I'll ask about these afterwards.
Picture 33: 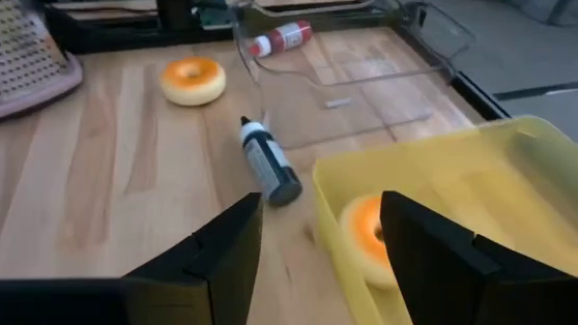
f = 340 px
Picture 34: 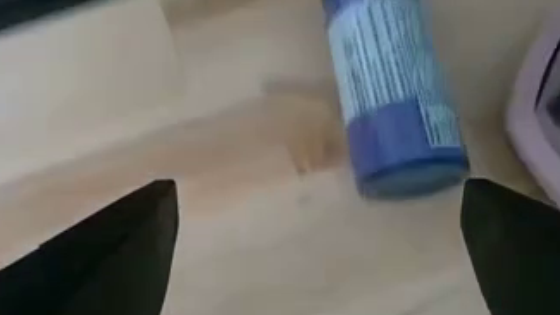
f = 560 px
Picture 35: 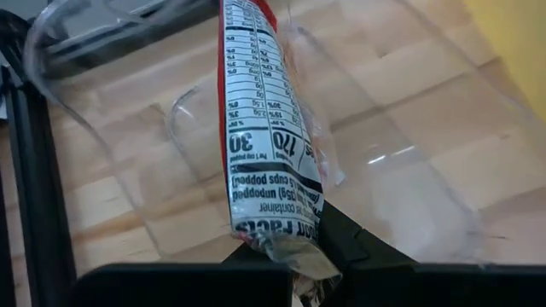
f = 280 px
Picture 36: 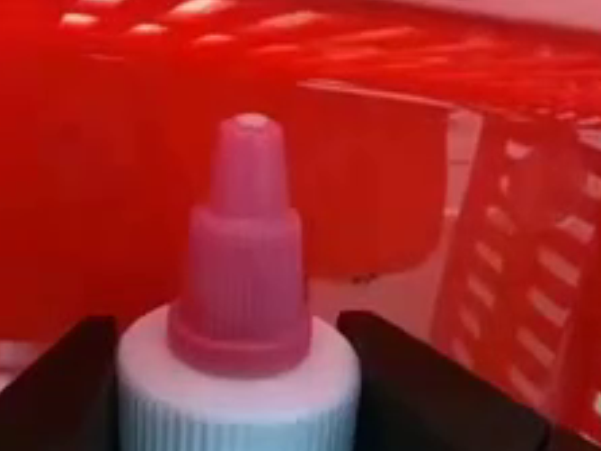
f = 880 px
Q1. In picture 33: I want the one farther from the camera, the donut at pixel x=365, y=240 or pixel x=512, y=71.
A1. Pixel x=512, y=71.

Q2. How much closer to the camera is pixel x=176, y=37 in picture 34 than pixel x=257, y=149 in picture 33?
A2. 12.2 cm.

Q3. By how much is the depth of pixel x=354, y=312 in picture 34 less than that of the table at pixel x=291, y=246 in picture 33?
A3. 12.0 cm.

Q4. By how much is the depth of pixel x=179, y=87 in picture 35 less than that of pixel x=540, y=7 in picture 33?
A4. 241.7 cm.

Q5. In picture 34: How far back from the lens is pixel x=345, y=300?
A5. About 18.1 cm.

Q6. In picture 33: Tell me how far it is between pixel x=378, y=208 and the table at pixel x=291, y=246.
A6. About 8.3 cm.

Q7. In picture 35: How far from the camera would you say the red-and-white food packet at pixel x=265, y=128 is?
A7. About 8.3 cm.

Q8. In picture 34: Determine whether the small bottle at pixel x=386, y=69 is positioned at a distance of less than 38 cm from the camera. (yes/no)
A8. Yes.

